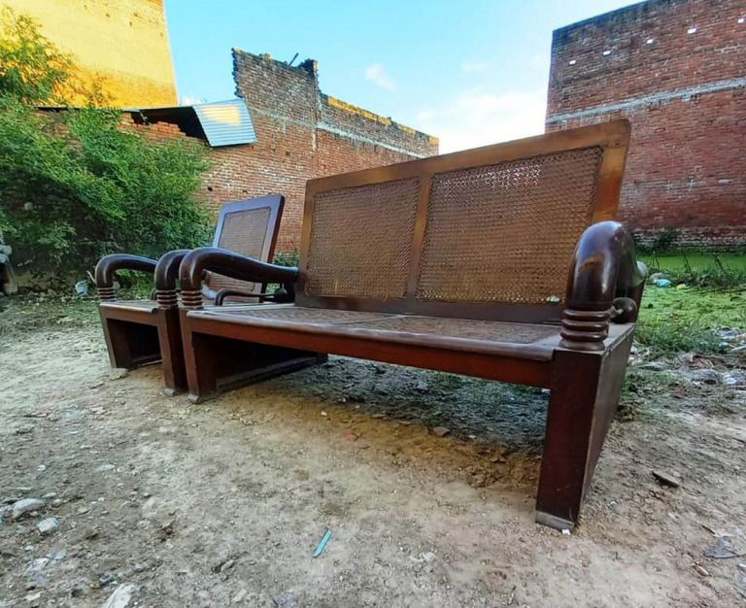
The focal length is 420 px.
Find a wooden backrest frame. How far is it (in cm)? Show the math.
Position in the image: (468, 160)
Opposite edges: (299, 286), (626, 152)
Apparent size = sqrt((626 - 299)**2 + (286 - 152)**2) = 353 px
Actual size ~ 118.0 cm
Depth = focal length * actual size / apparent size = 420 * 118.0 / 353 = 140.4 cm
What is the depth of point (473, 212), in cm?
148.3
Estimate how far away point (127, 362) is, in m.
1.988
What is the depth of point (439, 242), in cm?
154.6
